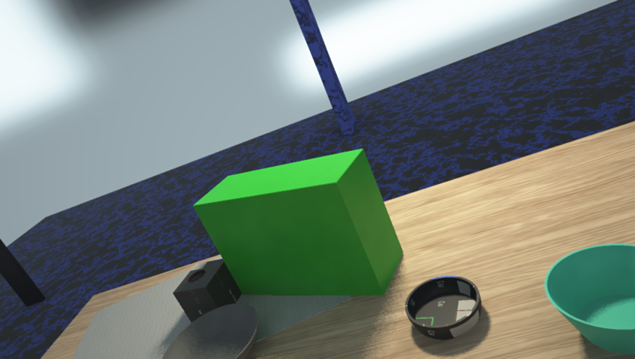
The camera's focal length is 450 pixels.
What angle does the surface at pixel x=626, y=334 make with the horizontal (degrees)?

Approximately 68°.

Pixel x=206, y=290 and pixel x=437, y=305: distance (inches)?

Approximately 12 inches.

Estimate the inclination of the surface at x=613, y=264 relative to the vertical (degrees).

Approximately 23°.

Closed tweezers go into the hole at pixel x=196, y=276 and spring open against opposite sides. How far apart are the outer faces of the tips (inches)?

Approximately 1 inch.

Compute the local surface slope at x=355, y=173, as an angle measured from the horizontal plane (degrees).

Approximately 90°.

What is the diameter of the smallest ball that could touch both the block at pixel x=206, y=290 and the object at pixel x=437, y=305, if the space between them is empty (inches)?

Approximately 11 inches.

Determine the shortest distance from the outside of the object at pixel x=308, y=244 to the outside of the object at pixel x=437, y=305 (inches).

Approximately 2 inches.

